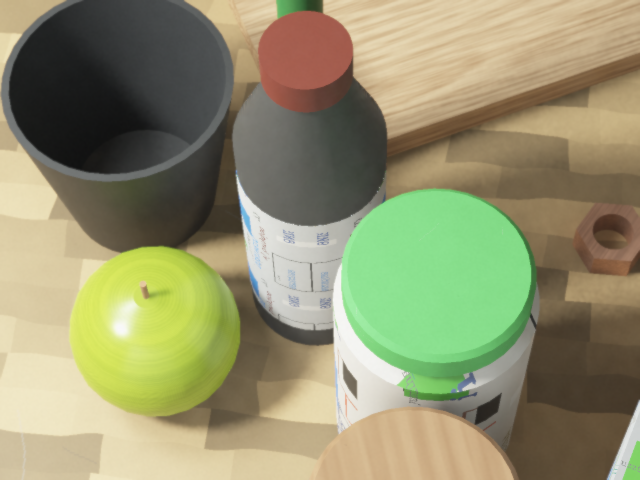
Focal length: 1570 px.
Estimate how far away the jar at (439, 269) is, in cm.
50.4
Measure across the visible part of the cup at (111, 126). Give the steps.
Actual span ≈ 8.0 cm
Opposite edges: (9, 126), (226, 126)
Span in the image = 226 - 9 = 217 px
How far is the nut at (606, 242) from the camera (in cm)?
65.0
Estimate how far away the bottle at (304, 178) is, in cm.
54.8
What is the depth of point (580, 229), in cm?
63.4
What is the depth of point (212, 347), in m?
0.578
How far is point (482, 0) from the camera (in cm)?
68.9
